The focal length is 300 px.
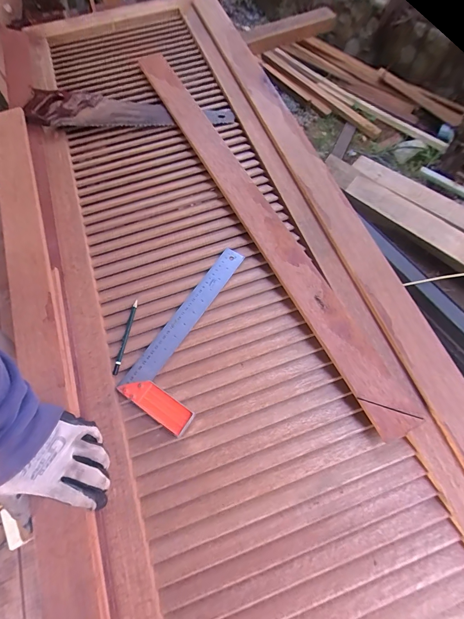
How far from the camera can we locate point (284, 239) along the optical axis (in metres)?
0.519

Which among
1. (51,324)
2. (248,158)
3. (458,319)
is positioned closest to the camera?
(51,324)

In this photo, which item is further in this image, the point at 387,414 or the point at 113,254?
the point at 113,254

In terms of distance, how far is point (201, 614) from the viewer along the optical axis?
1.158ft

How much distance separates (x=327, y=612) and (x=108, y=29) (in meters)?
1.255

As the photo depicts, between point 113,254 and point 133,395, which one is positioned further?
point 113,254

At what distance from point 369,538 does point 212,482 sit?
21.1cm

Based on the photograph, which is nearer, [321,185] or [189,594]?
[189,594]

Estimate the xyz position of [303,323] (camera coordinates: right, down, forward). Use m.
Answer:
(0.118, 0.022, 0.483)

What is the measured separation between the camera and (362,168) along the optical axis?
179.3 cm

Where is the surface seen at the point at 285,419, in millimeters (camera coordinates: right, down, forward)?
(78, 160, 430)

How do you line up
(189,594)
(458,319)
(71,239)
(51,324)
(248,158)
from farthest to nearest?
(458,319) → (248,158) → (71,239) → (51,324) → (189,594)

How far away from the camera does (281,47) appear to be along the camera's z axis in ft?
6.201

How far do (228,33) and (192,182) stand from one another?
0.393 metres

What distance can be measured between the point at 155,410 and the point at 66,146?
0.586 m

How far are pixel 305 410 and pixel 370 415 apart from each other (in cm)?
8.8

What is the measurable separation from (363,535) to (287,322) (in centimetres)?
29.9

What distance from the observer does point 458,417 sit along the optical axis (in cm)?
40.6

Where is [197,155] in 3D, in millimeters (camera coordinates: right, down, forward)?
(-69, -312, 596)

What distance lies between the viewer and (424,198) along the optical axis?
1835 mm

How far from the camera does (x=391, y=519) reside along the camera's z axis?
1.254 feet

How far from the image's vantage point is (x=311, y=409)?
0.436 m

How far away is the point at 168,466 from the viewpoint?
416 mm
